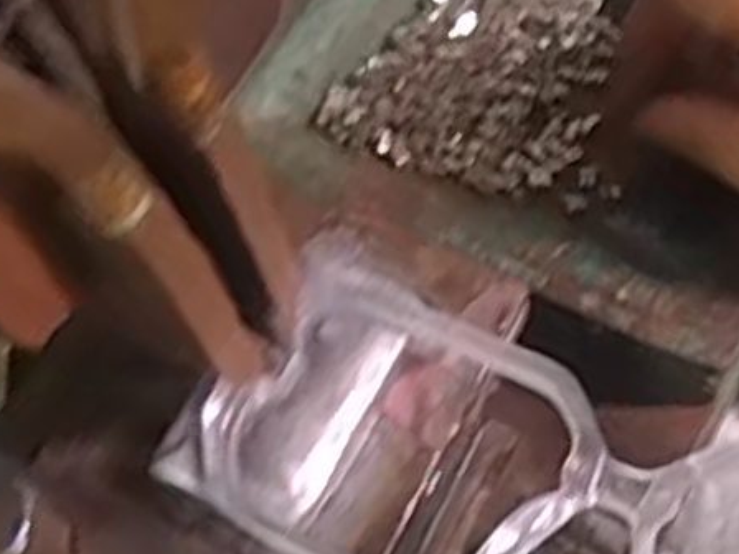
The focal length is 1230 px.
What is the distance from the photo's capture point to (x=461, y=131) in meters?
0.436

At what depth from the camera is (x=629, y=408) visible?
0.387 metres

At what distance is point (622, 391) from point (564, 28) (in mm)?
148

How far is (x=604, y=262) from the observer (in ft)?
1.281

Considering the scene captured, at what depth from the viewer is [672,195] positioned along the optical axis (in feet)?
1.388

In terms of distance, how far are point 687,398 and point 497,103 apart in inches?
5.12

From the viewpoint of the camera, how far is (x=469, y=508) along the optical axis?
0.296 meters

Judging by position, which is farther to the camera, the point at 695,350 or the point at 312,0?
the point at 312,0

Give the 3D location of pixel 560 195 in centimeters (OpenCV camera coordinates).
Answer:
(6.5, -2.8, 41.9)

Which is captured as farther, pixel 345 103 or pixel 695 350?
pixel 345 103

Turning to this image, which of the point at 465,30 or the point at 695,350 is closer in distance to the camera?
the point at 695,350

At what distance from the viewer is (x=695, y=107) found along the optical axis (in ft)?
1.223

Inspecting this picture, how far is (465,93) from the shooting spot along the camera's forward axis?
1.457 ft

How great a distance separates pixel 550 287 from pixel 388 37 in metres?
0.137

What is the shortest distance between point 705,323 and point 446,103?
0.130 meters

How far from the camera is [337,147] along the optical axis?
0.436m

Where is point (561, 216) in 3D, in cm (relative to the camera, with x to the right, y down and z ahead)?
(6.5, -2.0, 41.1)

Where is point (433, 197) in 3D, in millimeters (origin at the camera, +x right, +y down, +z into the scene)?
(22, -27, 415)

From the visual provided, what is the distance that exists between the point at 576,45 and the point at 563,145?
0.047 m

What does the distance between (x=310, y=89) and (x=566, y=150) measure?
96 mm

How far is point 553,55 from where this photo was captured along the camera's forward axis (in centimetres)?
45.3
